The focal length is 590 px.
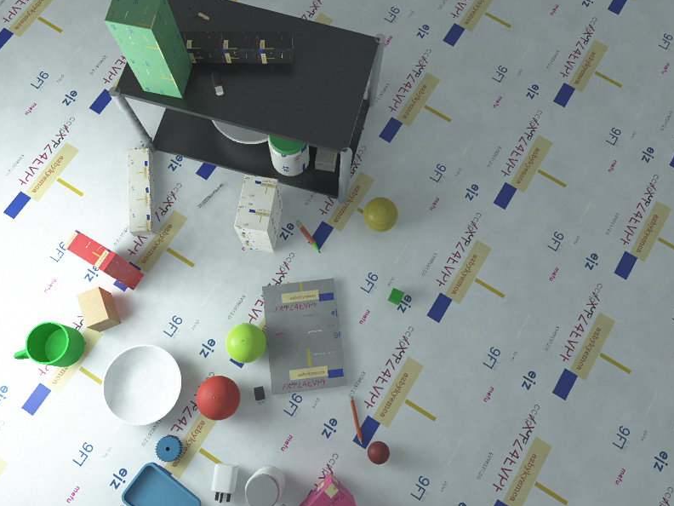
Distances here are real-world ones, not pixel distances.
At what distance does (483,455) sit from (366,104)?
0.783 metres

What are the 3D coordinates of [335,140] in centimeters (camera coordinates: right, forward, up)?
(-0.2, 105.3, 20.1)

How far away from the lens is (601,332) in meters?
1.222

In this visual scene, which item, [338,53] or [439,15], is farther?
[439,15]

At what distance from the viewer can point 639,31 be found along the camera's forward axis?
1409mm

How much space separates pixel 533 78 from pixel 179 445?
1.107 m

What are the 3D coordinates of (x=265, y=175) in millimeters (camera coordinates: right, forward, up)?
(-154, 1282, 169)

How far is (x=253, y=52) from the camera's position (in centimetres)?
105.5

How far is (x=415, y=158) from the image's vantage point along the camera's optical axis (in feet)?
4.305

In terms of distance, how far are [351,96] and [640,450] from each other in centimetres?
88.8

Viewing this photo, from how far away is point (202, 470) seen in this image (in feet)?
3.729

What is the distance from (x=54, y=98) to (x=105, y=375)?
64.4cm

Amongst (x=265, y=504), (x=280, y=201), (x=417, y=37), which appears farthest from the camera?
(x=417, y=37)

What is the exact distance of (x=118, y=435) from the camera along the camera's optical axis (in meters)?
1.150

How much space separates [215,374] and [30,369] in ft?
1.212

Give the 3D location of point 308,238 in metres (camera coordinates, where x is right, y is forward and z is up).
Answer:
(-0.060, 1.249, 0.032)

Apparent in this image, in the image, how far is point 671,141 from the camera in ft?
4.385

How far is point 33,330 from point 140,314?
197 millimetres

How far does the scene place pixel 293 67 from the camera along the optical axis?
3.571 ft

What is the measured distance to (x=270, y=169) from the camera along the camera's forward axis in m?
1.286

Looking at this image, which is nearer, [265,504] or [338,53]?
[265,504]

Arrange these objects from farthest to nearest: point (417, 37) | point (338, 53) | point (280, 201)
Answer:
point (417, 37)
point (280, 201)
point (338, 53)
